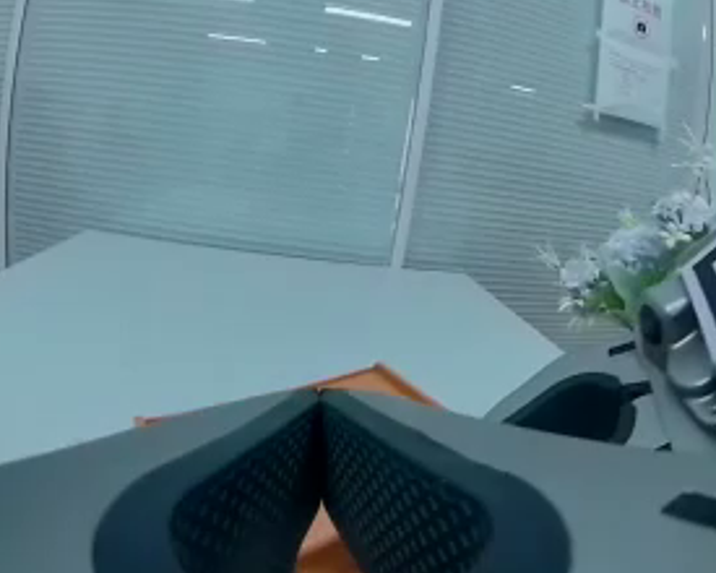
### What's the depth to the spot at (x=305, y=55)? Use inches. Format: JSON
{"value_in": 32.8}

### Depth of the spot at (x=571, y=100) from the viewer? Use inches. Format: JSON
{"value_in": 38.9}

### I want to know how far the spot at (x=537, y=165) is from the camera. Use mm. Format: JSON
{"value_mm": 1041}

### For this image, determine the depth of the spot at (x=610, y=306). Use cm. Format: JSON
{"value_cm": 26.5}

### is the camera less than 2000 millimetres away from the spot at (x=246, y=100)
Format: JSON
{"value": true}

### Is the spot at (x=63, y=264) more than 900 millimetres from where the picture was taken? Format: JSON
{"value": false}

